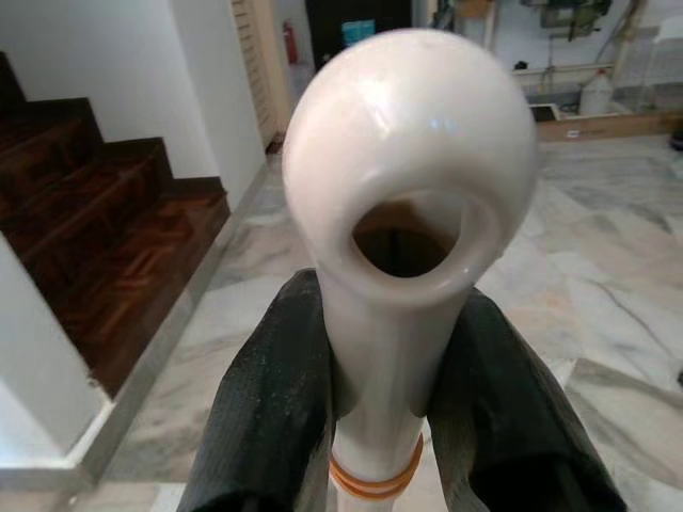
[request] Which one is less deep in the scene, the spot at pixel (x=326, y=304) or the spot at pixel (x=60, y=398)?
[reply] spot at pixel (x=326, y=304)
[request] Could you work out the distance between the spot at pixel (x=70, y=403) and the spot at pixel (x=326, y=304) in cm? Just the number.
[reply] 101.8
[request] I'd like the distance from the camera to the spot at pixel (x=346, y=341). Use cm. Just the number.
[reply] 6.6
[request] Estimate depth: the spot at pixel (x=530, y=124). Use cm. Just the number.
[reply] 6.4
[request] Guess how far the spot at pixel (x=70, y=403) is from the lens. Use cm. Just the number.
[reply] 86.7
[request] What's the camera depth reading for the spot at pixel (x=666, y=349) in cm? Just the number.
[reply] 100.2
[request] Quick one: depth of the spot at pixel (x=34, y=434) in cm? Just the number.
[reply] 82.8
